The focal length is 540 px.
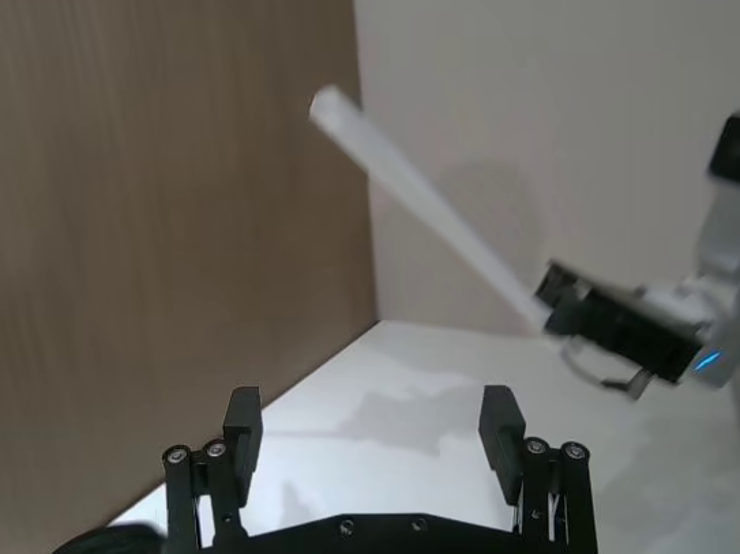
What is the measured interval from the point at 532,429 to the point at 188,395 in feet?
1.23

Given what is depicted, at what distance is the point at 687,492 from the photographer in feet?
1.63

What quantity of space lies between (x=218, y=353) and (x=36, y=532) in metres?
0.23

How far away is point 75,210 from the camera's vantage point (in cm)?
42.7

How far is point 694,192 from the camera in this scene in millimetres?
674

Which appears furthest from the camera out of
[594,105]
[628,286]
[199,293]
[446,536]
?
[628,286]

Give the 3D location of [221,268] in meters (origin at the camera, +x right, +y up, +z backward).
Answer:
(-0.163, 0.009, -0.583)

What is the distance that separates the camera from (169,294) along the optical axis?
52.0 centimetres

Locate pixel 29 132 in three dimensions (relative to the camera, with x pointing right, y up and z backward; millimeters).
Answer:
(-254, 108, -391)

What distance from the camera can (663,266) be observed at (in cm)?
72.1

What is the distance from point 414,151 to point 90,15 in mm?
489

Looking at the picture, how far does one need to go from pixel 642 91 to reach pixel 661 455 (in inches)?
16.70

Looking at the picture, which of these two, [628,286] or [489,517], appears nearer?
[489,517]

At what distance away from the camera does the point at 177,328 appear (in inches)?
20.91

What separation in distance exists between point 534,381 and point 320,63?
0.51m

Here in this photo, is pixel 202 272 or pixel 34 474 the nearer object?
pixel 34 474

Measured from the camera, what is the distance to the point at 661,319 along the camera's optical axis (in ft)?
0.95

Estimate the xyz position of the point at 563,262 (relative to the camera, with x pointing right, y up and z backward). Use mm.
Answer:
(276, 21, -776)

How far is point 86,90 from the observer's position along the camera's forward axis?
0.43 m

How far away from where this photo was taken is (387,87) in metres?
0.81

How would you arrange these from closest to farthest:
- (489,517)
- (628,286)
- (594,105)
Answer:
(489,517), (594,105), (628,286)

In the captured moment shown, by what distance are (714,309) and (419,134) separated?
0.54 metres

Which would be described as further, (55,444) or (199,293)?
(199,293)
